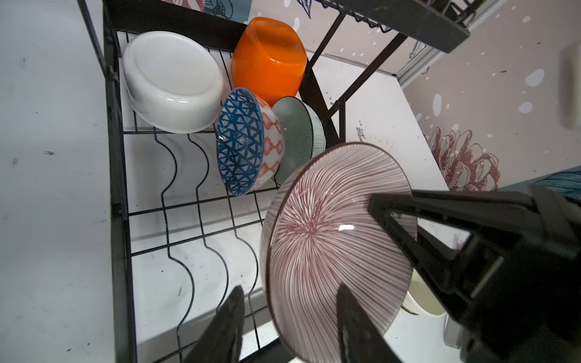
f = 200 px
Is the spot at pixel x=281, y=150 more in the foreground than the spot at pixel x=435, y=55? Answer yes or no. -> Yes.
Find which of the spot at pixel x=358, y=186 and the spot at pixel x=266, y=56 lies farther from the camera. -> The spot at pixel x=266, y=56.
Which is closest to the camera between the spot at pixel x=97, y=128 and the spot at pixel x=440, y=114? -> The spot at pixel x=97, y=128.
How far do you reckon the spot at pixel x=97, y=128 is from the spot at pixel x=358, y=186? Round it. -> 30 cm.
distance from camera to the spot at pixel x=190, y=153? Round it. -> 28 cm.
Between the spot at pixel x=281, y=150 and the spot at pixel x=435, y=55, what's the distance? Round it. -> 70 cm.
